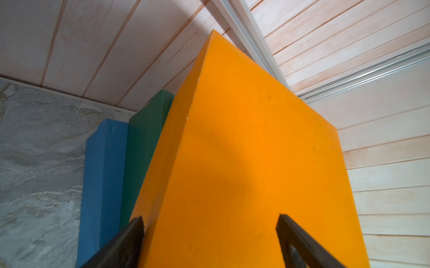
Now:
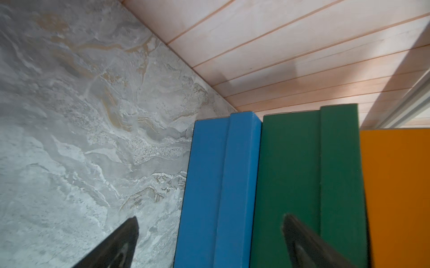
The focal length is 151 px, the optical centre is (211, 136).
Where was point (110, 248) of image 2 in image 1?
on the gripper
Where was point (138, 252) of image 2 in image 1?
[20, 264]
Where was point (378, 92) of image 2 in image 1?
hidden
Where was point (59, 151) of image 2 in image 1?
out of view
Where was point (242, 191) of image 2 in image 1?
[101, 186]
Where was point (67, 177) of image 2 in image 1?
out of view
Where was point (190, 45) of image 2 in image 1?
[58, 79]
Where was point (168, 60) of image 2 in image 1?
[39, 97]
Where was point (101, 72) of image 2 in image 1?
out of view
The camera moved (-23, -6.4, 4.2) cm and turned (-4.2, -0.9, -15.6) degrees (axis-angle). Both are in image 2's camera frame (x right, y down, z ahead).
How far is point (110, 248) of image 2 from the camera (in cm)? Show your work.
In image 1: it moves with the camera, so can't triangulate
Estimated depth ≈ 6.8 cm
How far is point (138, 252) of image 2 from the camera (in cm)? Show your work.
In image 1: (20, 264)
Lens distortion: small, but non-square pixels can throw off triangulation
Estimated depth ≈ 20.3 cm
